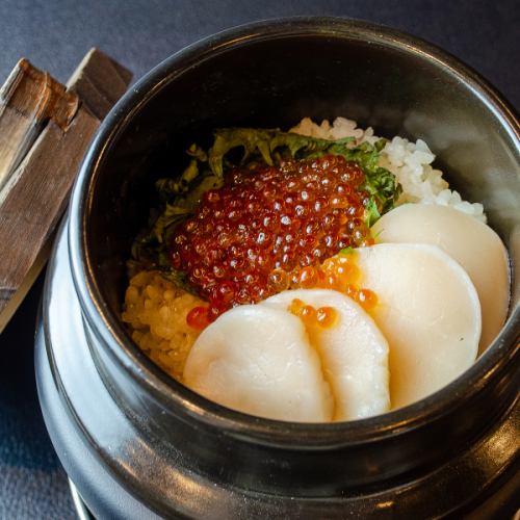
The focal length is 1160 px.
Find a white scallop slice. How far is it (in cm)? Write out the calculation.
Location: (420, 316)
Edge pixels: (401, 243), (441, 387)
Span in the image = sqrt((441 - 401)**2 + (387 - 243)**2) = 149 px
Real span ~ 4.3 cm
Distance from the camera = focal length * real span / span in the image = 1160 * 4.3 / 149 = 33.5 cm
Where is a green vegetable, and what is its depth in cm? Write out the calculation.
Location: (251, 155)
Edge pixels: (136, 238), (384, 145)
Span in the image = sqrt((384 - 136)**2 + (238 - 145)**2) = 265 px
Real span ~ 8.8 cm
Distance from the camera = focal length * real span / span in the image = 1160 * 8.8 / 265 = 38.5 cm
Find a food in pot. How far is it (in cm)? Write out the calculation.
Location: (313, 275)
Edge pixels: (132, 271), (507, 278)
Span in the image = sqrt((507 - 132)**2 + (278 - 271)**2) = 375 px
Real span ~ 11.5 cm
Distance from the camera = focal length * real span / span in the image = 1160 * 11.5 / 375 = 35.6 cm
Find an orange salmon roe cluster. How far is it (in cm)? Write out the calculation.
Location: (268, 230)
Edge pixels: (187, 276), (364, 176)
Span in the image = sqrt((364 - 187)**2 + (276 - 176)**2) = 203 px
Real span ~ 6.5 cm
Distance from the camera = focal length * real span / span in the image = 1160 * 6.5 / 203 = 37.1 cm
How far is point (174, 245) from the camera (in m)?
0.38
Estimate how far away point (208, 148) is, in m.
0.39
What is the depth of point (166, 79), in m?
0.35
